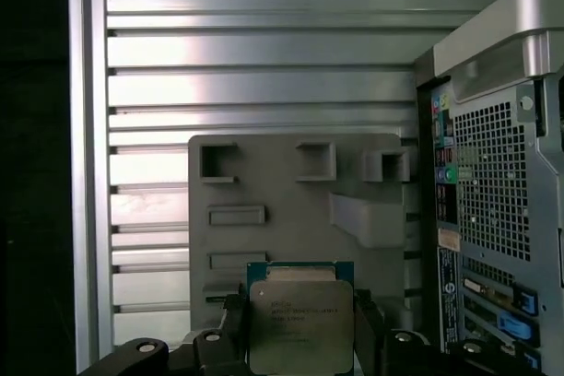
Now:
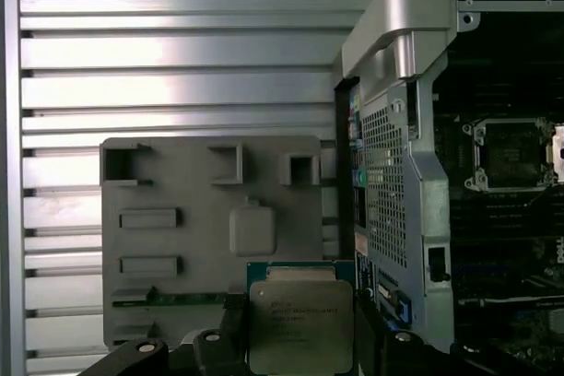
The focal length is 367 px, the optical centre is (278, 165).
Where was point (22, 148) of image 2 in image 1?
[109, 146]
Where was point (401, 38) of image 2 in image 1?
[532, 37]
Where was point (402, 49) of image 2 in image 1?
[532, 48]
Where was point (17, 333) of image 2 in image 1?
[105, 328]
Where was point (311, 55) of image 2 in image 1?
[391, 55]
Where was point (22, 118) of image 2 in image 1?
[109, 116]
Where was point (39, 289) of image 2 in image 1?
[126, 285]
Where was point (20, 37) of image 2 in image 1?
[107, 36]
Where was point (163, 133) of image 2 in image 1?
[247, 130]
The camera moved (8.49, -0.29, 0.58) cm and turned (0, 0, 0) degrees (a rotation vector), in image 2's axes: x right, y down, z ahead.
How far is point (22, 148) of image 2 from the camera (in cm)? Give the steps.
Same point in image 1: (109, 146)
Lens distortion: small
Without the rotation = (109, 146) rotated by (0, 0, 0) degrees = (109, 146)
Disparity in x = 109 - 22 = 87 px
Pixels from centre = 109 - 278 = -169 px
Depth = (focal length * move right - pixels from centre * move ahead) / disparity = (367 * 8.49 - (-169) * 0.58) / 87 = (3115.83 - (-98.02)) / 87 = 3213.85 / 87 = 36.9 cm
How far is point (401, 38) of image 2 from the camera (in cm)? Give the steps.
Same point in image 1: (532, 37)
Lens distortion: small
Without the rotation = (532, 37) rotated by (0, 0, 0) degrees = (532, 37)
Disparity in x = 532 - 401 = 131 px
Pixels from centre = 532 - 278 = 254 px
Depth = (focal length * move right - pixels from centre * move ahead) / disparity = (367 * 8.49 - 254 * 0.58) / 131 = (3115.83 - 147.32) / 131 = 2968.51 / 131 = 22.7 cm
